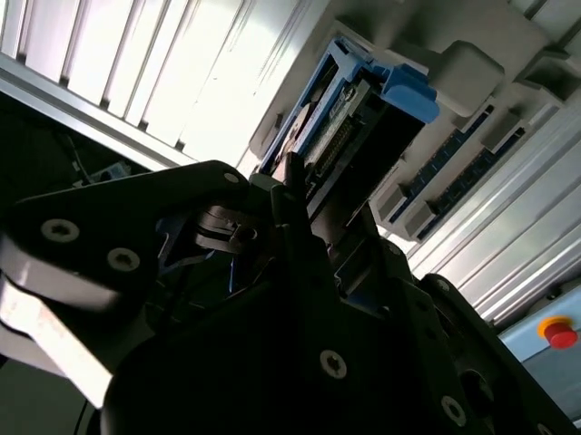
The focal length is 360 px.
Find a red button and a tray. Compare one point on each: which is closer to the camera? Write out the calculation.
Red button: at (560, 333), depth ≈ 39.4 cm
Tray: at (472, 63), depth ≈ 17.8 cm
Compare the depths: 17.8 < 39.4
Closer: tray
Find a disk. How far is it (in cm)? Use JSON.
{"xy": [363, 103], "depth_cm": 12.6}
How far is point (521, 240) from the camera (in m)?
0.398
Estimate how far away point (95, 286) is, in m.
0.064
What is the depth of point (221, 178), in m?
0.110
